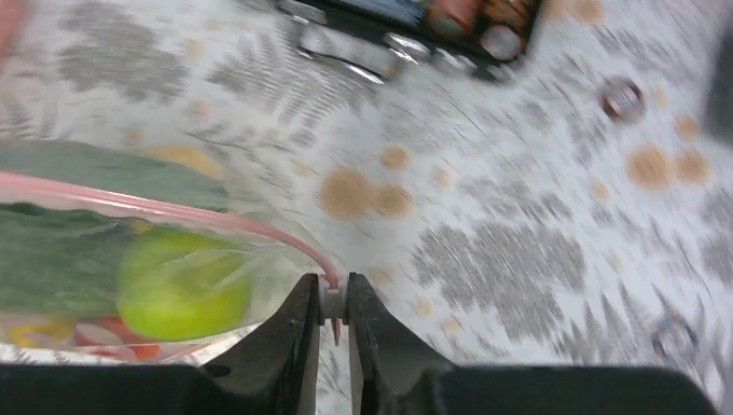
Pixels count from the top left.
From the camera, how far is the point at [511, 274]?
(A) 10.1in
(B) 16.6in
-> B
camera to the point at [470, 206] distance pls
(A) 9.6in
(B) 16.8in
-> B
Tell me the distance from the camera to the point at [456, 10].
(A) 32.9in
(B) 15.8in
-> B
Tell me how far into the scene the point at [447, 347] sits, measured from the camera.
(A) 16.0in
(B) 33.9in
-> A
